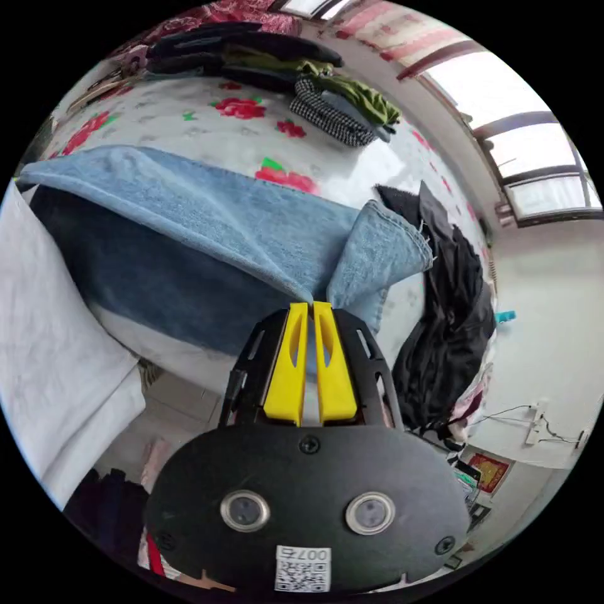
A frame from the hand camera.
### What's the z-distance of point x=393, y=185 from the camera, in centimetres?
It's roughly 45.2 centimetres from the lens.

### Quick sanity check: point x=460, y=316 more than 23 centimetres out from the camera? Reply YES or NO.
YES

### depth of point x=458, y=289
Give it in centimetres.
Somewhere near 46.0 centimetres.

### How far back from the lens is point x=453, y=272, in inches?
Looks like 18.7 inches.

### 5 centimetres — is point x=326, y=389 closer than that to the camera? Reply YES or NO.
NO

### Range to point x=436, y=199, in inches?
Point x=436, y=199 sits about 22.8 inches away.

